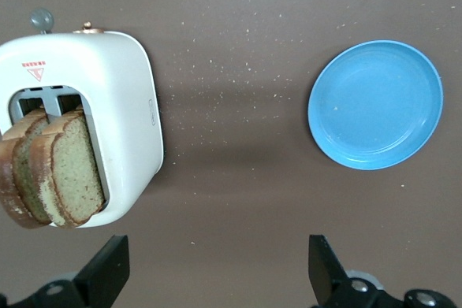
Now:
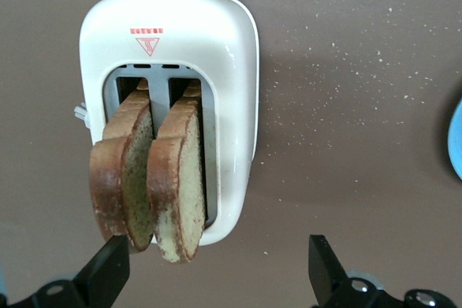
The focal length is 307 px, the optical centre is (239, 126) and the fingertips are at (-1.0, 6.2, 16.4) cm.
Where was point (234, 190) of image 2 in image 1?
[120, 174]
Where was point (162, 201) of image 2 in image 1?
[40, 175]
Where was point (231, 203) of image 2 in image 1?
[120, 186]
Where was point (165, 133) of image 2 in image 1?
[47, 131]
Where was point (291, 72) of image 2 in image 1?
[183, 86]
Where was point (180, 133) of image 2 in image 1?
[58, 131]
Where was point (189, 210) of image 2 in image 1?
[75, 188]
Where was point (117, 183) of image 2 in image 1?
[10, 168]
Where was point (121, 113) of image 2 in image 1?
[19, 123]
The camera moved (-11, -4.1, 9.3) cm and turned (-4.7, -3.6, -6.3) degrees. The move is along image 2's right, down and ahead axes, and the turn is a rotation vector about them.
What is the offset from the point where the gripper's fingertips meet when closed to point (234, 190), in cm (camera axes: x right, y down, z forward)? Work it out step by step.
In image 1: (120, 174)
Lens distortion: small
With the camera's turn undone = (120, 174) rotated by (4.7, 3.6, 6.3) degrees = (139, 136)
Disparity in x = 139 − 234 = -95 px
Pixels from centre = 139 − 239 = -100 px
Depth = (focal length × move right − pixels from centre × move ahead) / disparity = (307 × (-11) − (-100) × 9.3) / (-95) = (-3377 − (-930)) / (-95) = -2447 / (-95) = 25.8 cm
Right of the camera = (x − centre x) × depth / focal length = (234 − 239) × 25.8 / 307 = -0.4 cm
Down from the camera = (y − centre y) × depth / focal length = (190 − 126) × 25.8 / 307 = 5.4 cm
From the fingertips = (right, down, depth) − fingertips = (-0.4, 5.4, 25.8) − (-1.0, 6.2, 16.4) = (0.6, -0.8, 9.4) cm
If I closed now, would that point be between the fingertips? no
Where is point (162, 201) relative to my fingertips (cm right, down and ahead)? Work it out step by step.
In image 1: (40, 175)
Lens distortion: small
With the camera's turn undone = (40, 175) rotated by (4.7, 3.6, 6.3) degrees = (65, 128)
Disparity in x = 65 − 162 = -97 px
Pixels from centre = 65 − 239 = -174 px
Depth = (focal length × move right − pixels from centre × move ahead) / disparity = (307 × (-11) − (-174) × 9.3) / (-97) = (-3377 − (-1618.2)) / (-97) = -1758.8 / (-97) = 18.1 cm
Right of the camera = (x − centre x) × depth / focal length = (162 − 239) × 18.1 / 307 = -4.5 cm
Down from the camera = (y − centre y) × depth / focal length = (201 − 126) × 18.1 / 307 = 4.4 cm
From the fingertips = (right, down, depth) − fingertips = (-4.5, 4.4, 18.1) − (-1.0, 6.2, 16.4) = (-3.5, -1.8, 1.7) cm
If I closed now, would that point be between the fingertips? no
